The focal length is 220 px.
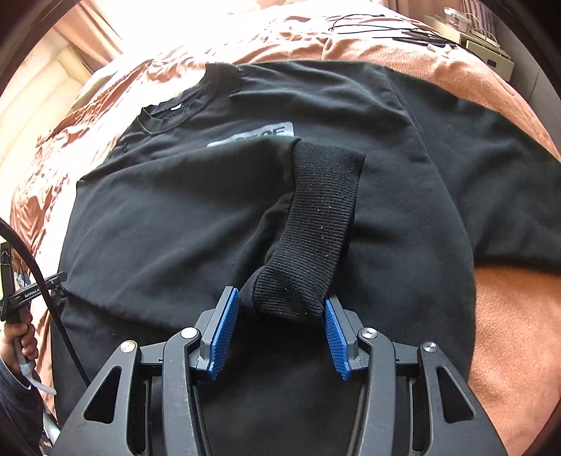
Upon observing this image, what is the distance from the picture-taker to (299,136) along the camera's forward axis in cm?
19.5

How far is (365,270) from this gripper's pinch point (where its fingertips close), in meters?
0.056

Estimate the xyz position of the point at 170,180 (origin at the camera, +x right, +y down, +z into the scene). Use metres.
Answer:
(-0.119, -0.064, 0.215)

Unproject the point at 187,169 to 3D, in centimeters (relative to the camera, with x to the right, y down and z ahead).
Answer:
(-9.2, -7.1, 20.3)

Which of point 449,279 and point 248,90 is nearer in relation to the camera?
point 449,279

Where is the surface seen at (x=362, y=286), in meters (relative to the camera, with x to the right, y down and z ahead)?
(0.052, 0.029, 0.127)

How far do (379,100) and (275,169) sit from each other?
13.6 centimetres

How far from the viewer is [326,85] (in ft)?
0.662

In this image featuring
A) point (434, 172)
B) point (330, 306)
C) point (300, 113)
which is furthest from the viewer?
point (300, 113)

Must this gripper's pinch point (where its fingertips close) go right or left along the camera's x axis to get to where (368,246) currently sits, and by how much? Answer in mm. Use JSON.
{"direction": "right", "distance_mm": 58}

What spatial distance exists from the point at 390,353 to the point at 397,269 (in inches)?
2.87

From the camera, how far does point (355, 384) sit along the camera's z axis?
0.102 metres

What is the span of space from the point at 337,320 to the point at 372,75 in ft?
0.840

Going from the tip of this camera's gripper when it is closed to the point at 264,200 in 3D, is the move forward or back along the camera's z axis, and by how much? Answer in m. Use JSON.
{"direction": "forward", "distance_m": 0.044}

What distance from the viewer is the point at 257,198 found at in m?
0.176

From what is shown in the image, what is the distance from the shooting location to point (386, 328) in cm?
11.2

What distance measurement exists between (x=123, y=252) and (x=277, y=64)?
315 millimetres

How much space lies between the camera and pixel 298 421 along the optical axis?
10.0 centimetres

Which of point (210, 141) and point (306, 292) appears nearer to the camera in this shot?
point (306, 292)

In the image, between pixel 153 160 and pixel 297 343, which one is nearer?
pixel 297 343

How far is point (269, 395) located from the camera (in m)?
0.114

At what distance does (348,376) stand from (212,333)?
0.177ft

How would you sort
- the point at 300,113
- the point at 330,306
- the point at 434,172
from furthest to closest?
the point at 300,113 > the point at 434,172 > the point at 330,306

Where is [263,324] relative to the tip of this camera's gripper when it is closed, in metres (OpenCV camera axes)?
(-0.010, 0.017, 0.002)

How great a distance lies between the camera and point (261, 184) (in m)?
0.174

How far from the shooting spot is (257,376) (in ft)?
0.403

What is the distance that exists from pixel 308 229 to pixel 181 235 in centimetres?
12.9
